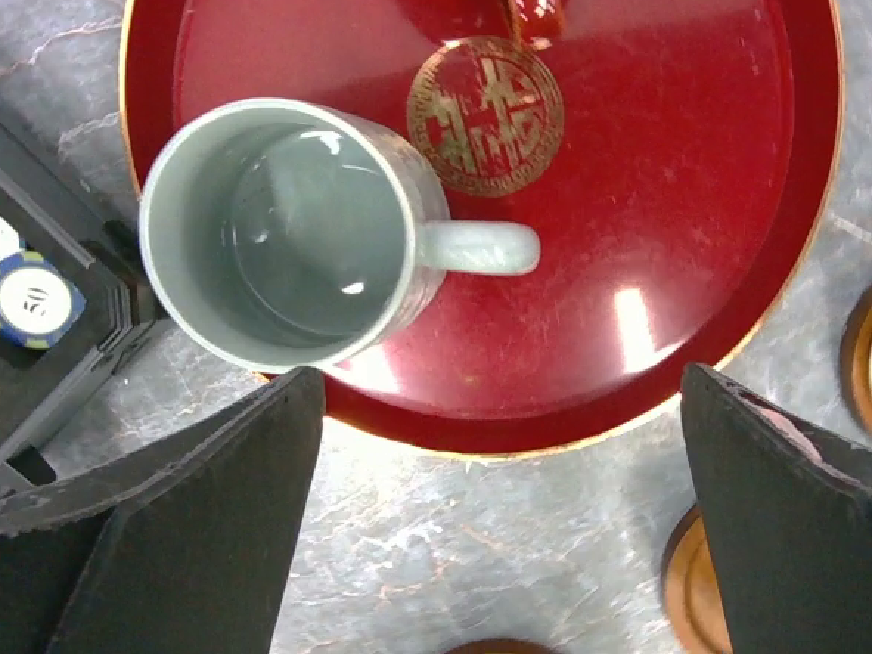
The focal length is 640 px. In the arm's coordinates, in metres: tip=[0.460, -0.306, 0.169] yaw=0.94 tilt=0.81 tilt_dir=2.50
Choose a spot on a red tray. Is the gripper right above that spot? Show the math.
Red tray: at (673, 204)
Where the gripper would land: (497, 317)
Offset right in the image ~ 0.081 m
Offset up in the image ~ 0.052 m
Image right, in the arm's axes = (cos(yaw), sin(yaw)) = (cos(0.94), sin(0.94)) = (0.590, 0.808)
Image up, in the arm's axes = (-sin(yaw), cos(yaw)) = (-0.808, 0.590)
Move = offset right * image right + offset up * image up = 0.081 * (0.590, 0.808) + 0.052 * (-0.808, 0.590) = (0.006, 0.096) m
Goal = tip + move = (0.460, -0.306) + (0.006, 0.096) = (0.466, -0.210) m
Length of the move = sqrt(0.006**2 + 0.096**2) = 0.096 m
Lined up (within 0.02 m)? 0.096 >= 0.02, so no
